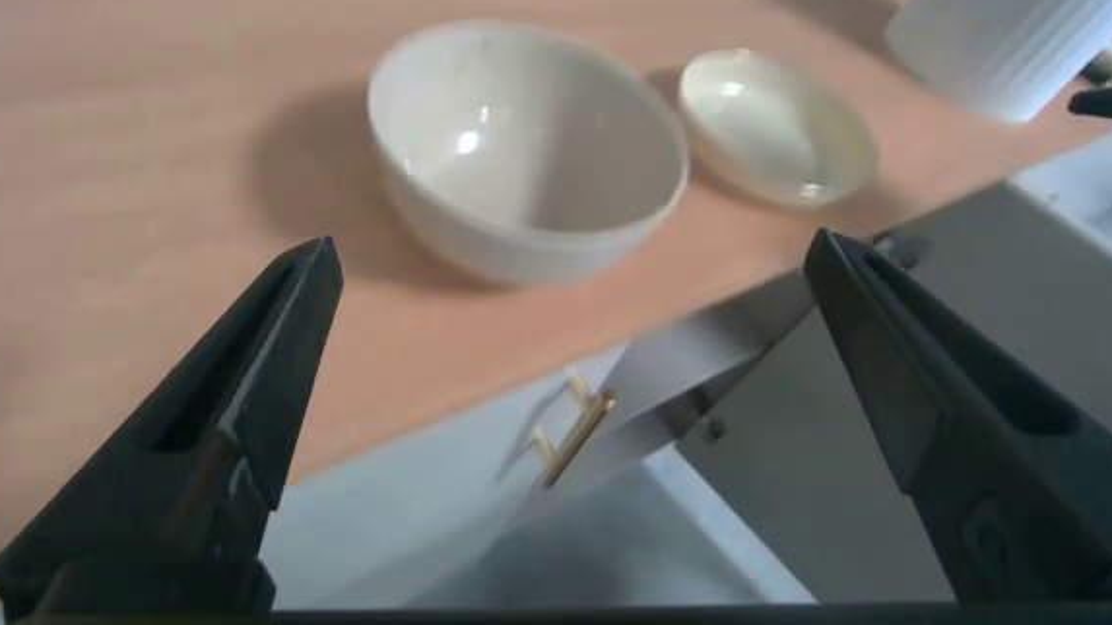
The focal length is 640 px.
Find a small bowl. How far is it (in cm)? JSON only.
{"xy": [784, 142], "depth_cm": 47.4}
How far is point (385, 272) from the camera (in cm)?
32.7
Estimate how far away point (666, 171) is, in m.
0.32
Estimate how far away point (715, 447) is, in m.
1.01
